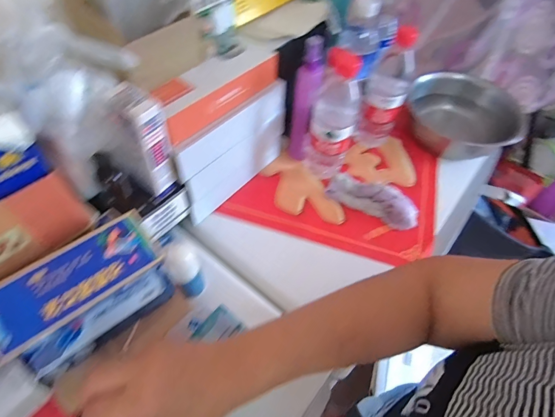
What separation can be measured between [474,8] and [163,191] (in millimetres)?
572

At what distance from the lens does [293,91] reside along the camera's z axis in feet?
1.684

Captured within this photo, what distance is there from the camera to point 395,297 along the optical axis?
0.329 metres

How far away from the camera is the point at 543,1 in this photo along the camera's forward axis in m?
0.668

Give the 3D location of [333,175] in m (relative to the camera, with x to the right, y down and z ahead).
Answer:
(0.098, -0.057, 0.583)

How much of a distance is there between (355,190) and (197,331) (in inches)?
12.68

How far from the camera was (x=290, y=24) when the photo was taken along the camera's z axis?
498 millimetres

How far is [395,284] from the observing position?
0.335m

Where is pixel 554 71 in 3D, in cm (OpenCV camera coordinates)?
(66.2, -32.6, 80.3)

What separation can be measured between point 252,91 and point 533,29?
65.7cm

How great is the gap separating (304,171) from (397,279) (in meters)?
0.292

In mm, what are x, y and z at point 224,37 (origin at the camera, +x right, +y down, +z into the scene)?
(-71, -228, 450)

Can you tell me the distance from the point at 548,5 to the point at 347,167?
551 millimetres

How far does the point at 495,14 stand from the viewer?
56.1 centimetres

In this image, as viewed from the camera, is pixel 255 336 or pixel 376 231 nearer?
pixel 255 336

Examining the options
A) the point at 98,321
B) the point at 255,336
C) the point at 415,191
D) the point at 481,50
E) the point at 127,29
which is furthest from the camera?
the point at 481,50

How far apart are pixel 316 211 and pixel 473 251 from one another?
0.732 metres

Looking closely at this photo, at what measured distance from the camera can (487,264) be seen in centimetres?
32.7

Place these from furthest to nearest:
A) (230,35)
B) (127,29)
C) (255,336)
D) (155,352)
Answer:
(230,35) → (127,29) → (255,336) → (155,352)

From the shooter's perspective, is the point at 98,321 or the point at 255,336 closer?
the point at 255,336

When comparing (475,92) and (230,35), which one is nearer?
(230,35)

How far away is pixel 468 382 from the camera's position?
0.848 ft

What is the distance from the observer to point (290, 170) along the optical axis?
585 millimetres
